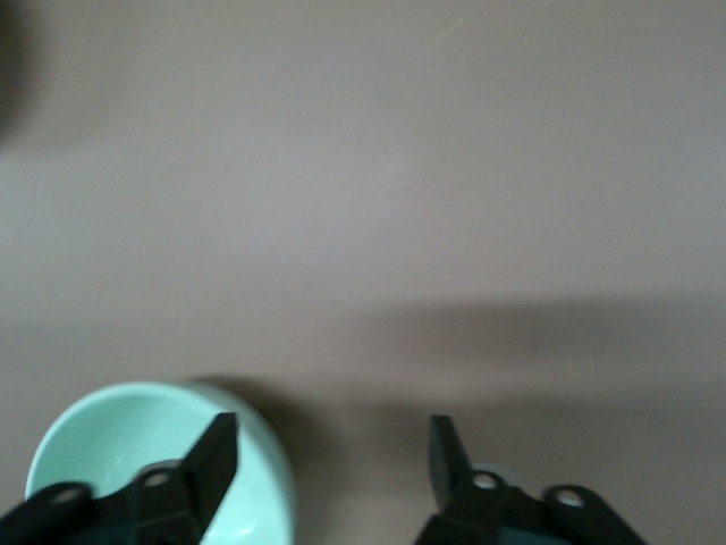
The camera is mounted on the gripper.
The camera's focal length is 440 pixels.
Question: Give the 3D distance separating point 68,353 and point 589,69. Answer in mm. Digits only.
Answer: 340

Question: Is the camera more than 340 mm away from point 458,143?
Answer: No

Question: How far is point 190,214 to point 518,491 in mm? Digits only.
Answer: 221

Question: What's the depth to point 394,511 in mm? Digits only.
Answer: 247

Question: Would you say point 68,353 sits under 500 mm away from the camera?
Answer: Yes

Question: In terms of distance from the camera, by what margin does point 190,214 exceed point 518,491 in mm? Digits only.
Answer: 141

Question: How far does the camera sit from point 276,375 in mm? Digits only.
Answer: 253

